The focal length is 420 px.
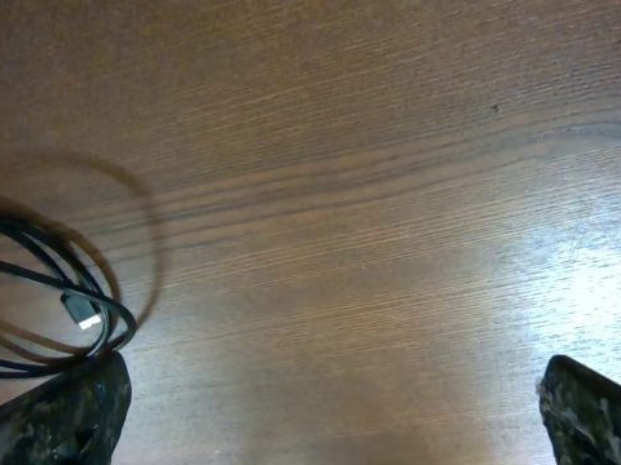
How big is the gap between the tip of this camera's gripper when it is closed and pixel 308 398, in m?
0.226

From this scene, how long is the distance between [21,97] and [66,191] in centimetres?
5.6

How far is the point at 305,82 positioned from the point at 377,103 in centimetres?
3.9

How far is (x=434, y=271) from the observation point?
254 millimetres

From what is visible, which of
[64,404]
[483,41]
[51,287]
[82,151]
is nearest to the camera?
[64,404]

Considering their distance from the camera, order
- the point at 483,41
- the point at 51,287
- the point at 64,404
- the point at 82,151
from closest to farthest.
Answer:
the point at 64,404, the point at 483,41, the point at 82,151, the point at 51,287

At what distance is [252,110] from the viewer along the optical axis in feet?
0.748

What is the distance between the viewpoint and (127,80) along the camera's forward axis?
0.754 feet

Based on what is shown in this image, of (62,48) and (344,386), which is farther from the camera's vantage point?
(344,386)

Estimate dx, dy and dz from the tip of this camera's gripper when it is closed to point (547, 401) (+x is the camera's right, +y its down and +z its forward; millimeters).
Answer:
(48, 3, -4)

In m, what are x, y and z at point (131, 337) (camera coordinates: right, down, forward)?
(-0.124, 0.074, 0.299)

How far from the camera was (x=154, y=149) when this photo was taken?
0.243 meters

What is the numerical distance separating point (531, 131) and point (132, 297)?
0.264 m

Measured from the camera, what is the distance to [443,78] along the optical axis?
210mm

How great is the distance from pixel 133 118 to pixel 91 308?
0.135 metres

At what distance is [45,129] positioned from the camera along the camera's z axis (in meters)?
0.246

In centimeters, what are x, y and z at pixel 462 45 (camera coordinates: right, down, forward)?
(7.6, -9.3, 20.3)

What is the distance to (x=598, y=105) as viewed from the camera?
20.6 cm

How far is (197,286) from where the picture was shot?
0.276 metres

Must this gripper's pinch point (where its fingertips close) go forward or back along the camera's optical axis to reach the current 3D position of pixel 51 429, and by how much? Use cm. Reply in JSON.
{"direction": "back", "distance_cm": 2.2}

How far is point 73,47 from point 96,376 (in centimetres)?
20.6

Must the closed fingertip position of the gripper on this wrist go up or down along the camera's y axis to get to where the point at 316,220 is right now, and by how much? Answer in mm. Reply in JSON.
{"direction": "up", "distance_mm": 42}

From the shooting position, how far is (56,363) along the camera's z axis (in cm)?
31.7

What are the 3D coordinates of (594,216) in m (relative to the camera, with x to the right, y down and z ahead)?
(0.162, -0.009, 0.229)

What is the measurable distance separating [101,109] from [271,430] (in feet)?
0.821

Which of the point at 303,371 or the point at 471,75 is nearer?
the point at 471,75

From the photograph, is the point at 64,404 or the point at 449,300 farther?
the point at 449,300
